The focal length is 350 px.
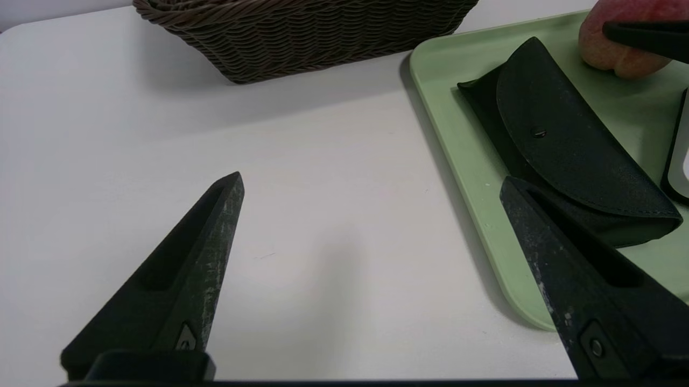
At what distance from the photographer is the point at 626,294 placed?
2.77 inches

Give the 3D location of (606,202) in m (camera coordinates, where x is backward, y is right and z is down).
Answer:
(-0.216, 0.165, 0.004)

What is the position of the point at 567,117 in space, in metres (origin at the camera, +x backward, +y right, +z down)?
(-0.245, 0.159, -0.056)

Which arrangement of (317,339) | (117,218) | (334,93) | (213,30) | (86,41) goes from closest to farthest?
(317,339) < (213,30) < (117,218) < (334,93) < (86,41)

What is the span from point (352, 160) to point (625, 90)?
0.249 meters

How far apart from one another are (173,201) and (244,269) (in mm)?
85

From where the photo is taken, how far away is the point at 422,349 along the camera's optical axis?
8.44 inches

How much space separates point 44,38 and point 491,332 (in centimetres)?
52.7

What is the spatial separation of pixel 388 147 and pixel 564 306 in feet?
0.705

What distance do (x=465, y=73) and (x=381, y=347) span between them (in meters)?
0.248

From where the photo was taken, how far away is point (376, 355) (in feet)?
0.703

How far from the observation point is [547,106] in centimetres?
25.2

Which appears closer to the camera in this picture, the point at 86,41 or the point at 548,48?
the point at 548,48

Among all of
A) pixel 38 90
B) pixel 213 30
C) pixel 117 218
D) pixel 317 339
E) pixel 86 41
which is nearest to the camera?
pixel 317 339

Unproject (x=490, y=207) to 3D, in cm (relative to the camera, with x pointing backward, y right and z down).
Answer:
(-25.4, 10.8, 0.9)

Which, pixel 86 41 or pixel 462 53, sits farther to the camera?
pixel 86 41

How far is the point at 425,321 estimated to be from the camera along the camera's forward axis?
0.222 m

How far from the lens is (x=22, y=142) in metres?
0.312

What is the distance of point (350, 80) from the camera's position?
0.326 m

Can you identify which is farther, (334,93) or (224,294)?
(334,93)

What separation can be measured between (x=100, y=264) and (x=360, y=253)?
19.1 centimetres

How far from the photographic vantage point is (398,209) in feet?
0.856

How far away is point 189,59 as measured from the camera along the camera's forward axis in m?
0.352
